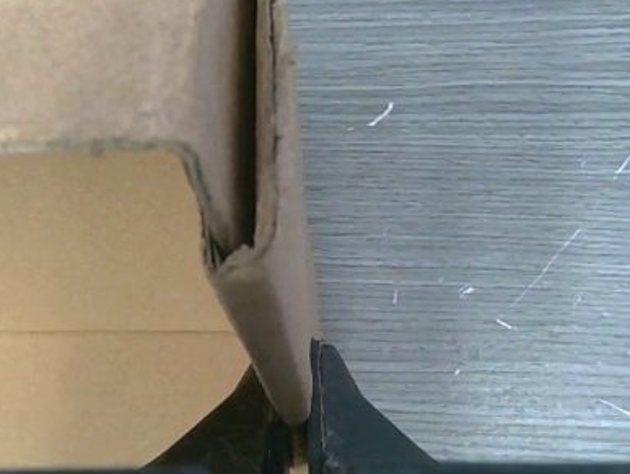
Is the camera closer to point (355, 33) than to point (253, 342)?
A. No
B. Yes
A. No
What is the distance between the camera and point (595, 222)?
A. 23 cm
B. 13 cm
A. 23 cm
Tell me the distance between the camera and point (355, 349).
A. 43 cm
B. 80 cm
C. 148 cm
D. 23 cm
D. 23 cm
How far into the scene is point (560, 315), counting from the camera?
A. 23 cm
B. 11 cm
A. 23 cm
What is the distance between point (593, 351) and point (355, 33), measured point to point?
A. 15 cm
B. 3 cm
C. 7 cm
D. 31 cm
A. 15 cm
